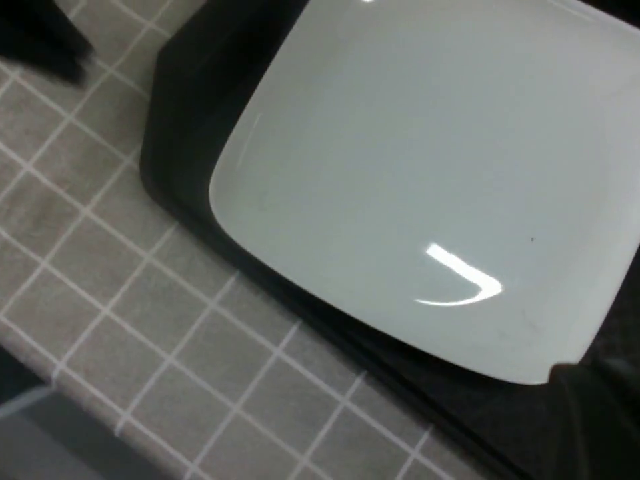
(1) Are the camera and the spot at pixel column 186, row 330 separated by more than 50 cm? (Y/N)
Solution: N
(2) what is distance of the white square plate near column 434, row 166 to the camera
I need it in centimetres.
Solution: About 37.6 cm
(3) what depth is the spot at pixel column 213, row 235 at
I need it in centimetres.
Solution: About 37.5 cm
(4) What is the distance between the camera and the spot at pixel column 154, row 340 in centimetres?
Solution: About 36.6 cm
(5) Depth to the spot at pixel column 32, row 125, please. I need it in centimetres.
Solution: About 40.2 cm
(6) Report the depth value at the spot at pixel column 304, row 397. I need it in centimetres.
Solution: About 35.3 cm
